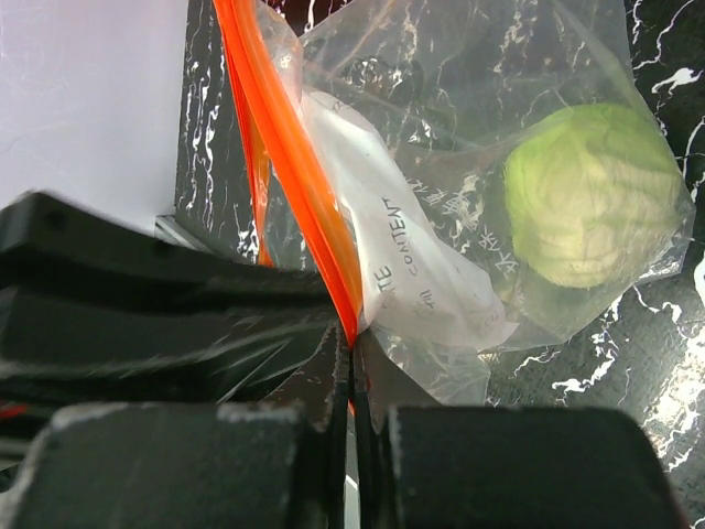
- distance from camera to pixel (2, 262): 12.2 centimetres
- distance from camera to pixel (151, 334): 12.9 centimetres
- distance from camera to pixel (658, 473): 3.1 centimetres
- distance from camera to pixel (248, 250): 59.5 centimetres
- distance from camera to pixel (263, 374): 15.6 centimetres
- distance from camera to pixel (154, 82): 68.9 centimetres
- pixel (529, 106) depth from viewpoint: 31.1 centimetres
